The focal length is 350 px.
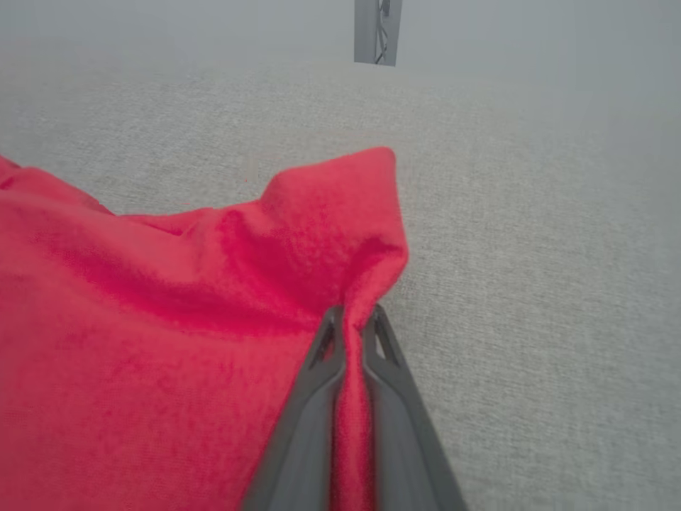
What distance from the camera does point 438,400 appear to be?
12.3cm

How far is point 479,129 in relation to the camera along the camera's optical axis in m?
0.241

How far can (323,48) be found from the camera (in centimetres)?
59.2

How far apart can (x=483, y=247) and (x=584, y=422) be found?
0.081 metres

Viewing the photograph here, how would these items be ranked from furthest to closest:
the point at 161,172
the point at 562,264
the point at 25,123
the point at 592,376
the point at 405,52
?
the point at 405,52, the point at 25,123, the point at 161,172, the point at 562,264, the point at 592,376

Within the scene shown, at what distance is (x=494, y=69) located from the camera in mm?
555

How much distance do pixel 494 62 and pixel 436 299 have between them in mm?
557

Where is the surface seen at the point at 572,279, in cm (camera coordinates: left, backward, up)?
(-10.6, -15.7, -1.1)

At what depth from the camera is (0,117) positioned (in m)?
0.242

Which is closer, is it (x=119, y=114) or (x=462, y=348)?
(x=462, y=348)

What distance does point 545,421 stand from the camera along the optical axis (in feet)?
0.393

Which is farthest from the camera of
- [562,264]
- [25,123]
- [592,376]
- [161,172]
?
[25,123]

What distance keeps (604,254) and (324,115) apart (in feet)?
0.619

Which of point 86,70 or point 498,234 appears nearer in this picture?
point 498,234

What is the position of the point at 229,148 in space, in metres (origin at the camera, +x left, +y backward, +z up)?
(0.068, -0.214, 0.065)

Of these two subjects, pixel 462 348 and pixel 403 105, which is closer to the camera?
pixel 462 348

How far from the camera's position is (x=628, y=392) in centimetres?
12.6

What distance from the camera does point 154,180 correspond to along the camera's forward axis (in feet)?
0.631

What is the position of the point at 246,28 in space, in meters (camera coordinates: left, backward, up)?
(0.163, -0.603, 0.393)

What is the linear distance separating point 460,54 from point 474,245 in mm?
518

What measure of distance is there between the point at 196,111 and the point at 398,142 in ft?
0.463

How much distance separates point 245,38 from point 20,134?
1.539 feet

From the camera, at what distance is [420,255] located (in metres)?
0.162
